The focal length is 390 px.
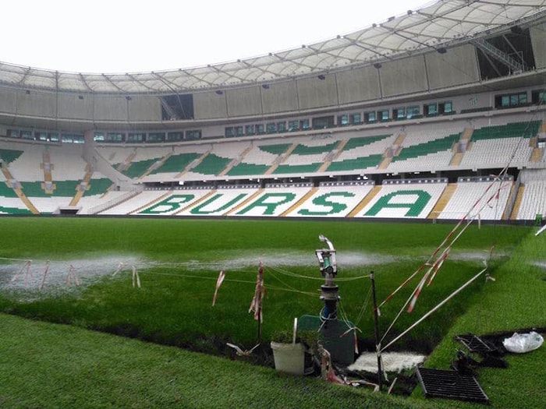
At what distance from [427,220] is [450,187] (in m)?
6.50

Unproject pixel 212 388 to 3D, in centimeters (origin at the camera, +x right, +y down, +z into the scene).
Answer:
(-56, 171, 363)

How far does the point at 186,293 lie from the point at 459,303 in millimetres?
4923

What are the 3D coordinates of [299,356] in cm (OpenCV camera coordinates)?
(26, 151, 387)

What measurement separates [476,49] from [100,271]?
36170 millimetres

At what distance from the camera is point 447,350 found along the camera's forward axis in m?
4.63

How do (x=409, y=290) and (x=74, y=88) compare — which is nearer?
(x=409, y=290)

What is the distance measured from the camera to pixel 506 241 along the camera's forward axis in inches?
646

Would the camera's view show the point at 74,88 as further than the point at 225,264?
Yes

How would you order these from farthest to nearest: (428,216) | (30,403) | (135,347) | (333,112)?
(333,112) → (428,216) → (135,347) → (30,403)

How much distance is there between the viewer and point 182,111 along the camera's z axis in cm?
5194

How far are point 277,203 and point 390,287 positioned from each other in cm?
2983

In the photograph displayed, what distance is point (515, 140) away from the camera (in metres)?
33.3

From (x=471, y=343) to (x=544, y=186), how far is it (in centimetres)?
2951

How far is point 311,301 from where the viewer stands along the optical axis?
6762mm

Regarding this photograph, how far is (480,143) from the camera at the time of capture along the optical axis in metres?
35.2

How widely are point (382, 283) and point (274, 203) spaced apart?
29.7m

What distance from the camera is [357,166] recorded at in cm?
3894

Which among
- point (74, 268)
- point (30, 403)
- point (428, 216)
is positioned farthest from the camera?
point (428, 216)

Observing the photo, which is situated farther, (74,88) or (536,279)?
(74,88)

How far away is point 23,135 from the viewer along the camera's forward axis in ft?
169

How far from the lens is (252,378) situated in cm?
386

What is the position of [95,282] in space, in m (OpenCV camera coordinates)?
(-3.88, 1.71, 8.54)
